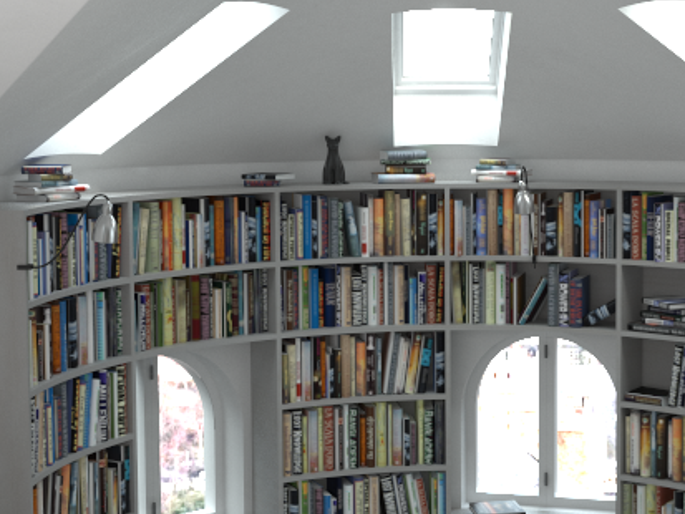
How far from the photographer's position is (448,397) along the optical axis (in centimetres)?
802

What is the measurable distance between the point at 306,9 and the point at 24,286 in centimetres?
178

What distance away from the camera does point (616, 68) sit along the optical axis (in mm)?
7135

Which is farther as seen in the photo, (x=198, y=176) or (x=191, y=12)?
(x=198, y=176)

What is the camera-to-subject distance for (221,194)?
24.8 ft

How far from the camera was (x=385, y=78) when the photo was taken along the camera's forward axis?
24.5 feet

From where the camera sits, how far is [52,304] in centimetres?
670

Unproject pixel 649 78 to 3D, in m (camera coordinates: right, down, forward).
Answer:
(1.50, -0.87, 7.11)

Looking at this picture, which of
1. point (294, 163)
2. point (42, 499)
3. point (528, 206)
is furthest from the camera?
point (294, 163)

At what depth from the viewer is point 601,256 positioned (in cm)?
772

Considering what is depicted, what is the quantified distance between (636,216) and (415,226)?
119 centimetres

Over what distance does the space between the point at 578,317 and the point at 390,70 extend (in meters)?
1.68

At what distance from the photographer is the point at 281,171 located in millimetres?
8073

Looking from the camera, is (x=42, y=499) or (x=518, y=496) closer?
(x=42, y=499)

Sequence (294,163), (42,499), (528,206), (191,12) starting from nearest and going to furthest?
(191,12) → (42,499) → (528,206) → (294,163)

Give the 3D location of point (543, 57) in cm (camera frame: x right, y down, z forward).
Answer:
(100, -99, 722)

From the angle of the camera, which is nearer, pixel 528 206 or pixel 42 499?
pixel 42 499

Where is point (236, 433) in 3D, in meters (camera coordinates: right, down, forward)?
(-0.58, 0.97, 8.16)

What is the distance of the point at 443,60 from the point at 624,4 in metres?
14.4

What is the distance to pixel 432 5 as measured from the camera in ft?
22.7

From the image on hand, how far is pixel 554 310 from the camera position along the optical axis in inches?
310

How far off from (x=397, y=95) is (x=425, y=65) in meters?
13.0

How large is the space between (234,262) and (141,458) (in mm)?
9221
